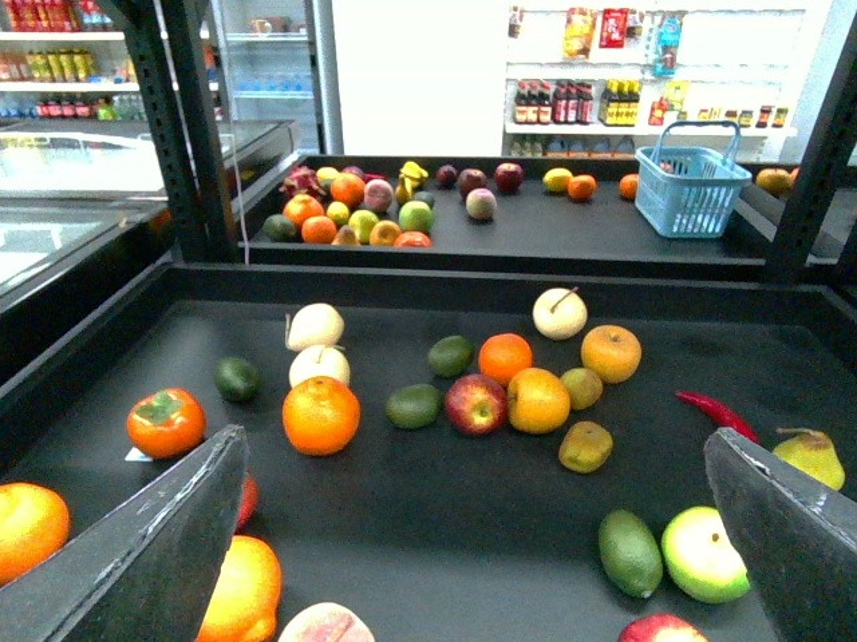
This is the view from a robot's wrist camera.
is the red apple at pixel (474, 401) over 3 centimeters wide
Return a boolean. Answer: True
distance camera the lemon at pixel (557, 177)
Use centimetres. A rough figure will do. Just the number. Answer: 181
The red apple at pixel (474, 401) from the green apple at pixel (703, 562), distance? Use centimetres. A rough figure will do. Just the number. Answer: 30
